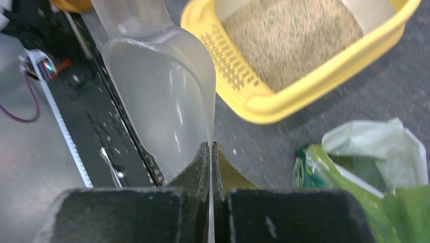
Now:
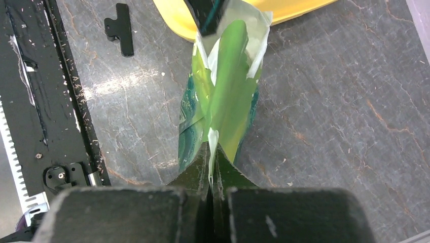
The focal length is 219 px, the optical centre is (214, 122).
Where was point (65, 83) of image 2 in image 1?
[151, 180]
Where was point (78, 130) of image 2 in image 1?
hidden
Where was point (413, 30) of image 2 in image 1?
out of view
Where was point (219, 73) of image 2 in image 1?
hidden
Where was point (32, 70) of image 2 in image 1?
[122, 175]
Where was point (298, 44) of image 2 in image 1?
[355, 90]
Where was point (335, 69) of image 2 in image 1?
[401, 104]
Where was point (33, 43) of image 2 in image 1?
[118, 151]
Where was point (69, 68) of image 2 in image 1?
[152, 165]
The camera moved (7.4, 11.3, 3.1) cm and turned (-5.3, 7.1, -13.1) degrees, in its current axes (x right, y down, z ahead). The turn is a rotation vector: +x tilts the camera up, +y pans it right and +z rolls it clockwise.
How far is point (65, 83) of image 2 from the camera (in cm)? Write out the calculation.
Same point in image 1: (151, 180)
Lens distortion: small
Corrected for the turn = (151, 180) rotated by (5.3, -7.1, 13.1) degrees = (112, 142)
Parallax in y = 142 − 83 = 59 px
Pixels from centre = 142 − 122 = 20 px
Depth = (focal length × move down − pixels from centre × move ahead) / parallax = (219 × 11.3 − 20 × 3.1) / 59 = (2474.7 − 62) / 59 = 2412.7 / 59 = 40.9 cm
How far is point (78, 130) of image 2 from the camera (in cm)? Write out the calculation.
Same point in image 1: hidden, so can't triangulate
Estimated depth ≈ 39.6 cm
